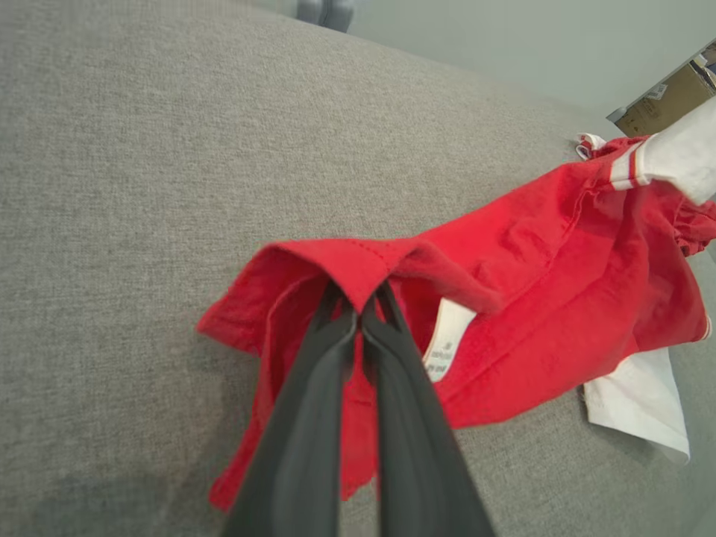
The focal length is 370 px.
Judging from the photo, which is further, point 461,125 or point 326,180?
point 461,125

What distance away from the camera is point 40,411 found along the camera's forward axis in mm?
109

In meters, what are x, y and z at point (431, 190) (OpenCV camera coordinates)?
(0.048, -0.052, 0.239)

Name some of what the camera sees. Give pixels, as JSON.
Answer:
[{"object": "white care label", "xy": [443, 348]}, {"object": "hem", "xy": [359, 271]}]

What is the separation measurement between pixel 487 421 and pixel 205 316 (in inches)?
5.70

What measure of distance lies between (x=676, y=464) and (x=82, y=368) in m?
0.36

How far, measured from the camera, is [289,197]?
0.18 meters

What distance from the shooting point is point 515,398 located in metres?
0.20

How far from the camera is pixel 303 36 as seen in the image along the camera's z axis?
0.825ft

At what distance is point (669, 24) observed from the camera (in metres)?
0.72

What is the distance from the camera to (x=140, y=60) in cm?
17.9

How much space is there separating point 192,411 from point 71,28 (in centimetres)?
19.9

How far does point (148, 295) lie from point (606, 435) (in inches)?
10.69

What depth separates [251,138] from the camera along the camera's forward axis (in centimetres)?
18.9

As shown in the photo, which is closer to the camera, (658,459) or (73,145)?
(73,145)

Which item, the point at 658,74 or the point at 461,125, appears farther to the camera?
the point at 658,74

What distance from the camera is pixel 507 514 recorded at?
175 mm

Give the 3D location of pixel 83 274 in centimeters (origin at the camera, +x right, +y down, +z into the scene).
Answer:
(-10.2, 0.2, 12.9)
